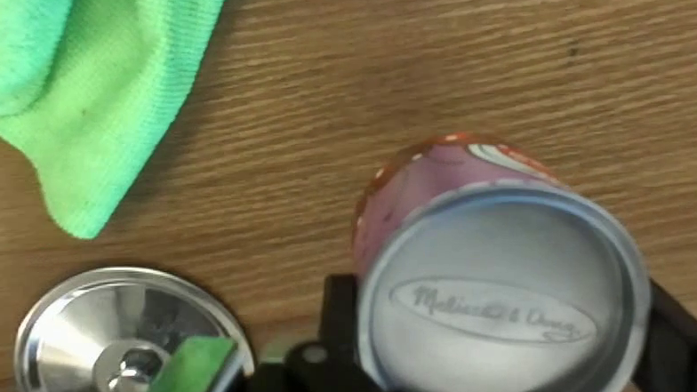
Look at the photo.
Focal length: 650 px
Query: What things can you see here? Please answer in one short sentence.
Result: I can see a green cloth, a shiny metal lid, a toy can held by a black gripper, and a wooden surface.
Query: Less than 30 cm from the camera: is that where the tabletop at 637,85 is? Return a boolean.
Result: true
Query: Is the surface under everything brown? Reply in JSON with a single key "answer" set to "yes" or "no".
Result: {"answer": "yes"}
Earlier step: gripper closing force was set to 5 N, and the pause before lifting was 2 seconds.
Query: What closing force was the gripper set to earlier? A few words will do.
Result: It was 5 N.
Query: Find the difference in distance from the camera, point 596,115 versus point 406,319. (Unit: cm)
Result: 8.6 cm
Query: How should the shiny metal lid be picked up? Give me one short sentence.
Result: Grip it gently by the knob in the middle and lift it straight up.
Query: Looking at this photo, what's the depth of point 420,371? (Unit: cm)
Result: 15.6 cm
